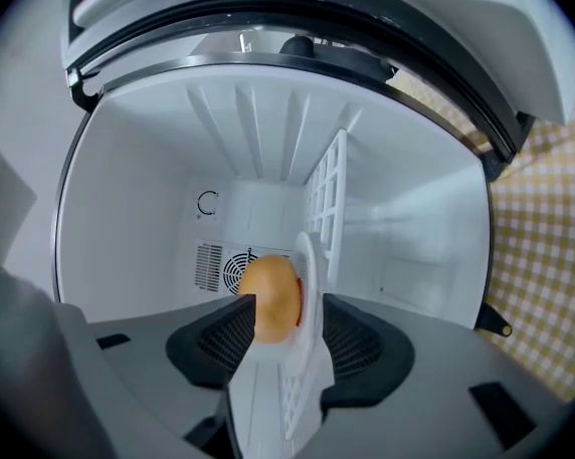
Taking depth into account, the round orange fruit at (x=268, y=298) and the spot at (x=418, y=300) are 21.6cm apart.
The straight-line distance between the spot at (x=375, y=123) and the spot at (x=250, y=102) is 10.3cm.
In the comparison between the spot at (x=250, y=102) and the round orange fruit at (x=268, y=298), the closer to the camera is the spot at (x=250, y=102).
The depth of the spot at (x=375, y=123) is 9.7cm.
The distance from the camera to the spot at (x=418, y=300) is 17.1cm.
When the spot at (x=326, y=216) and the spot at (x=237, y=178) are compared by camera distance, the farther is the spot at (x=237, y=178).
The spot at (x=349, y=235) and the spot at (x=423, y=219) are 13.2cm apart.
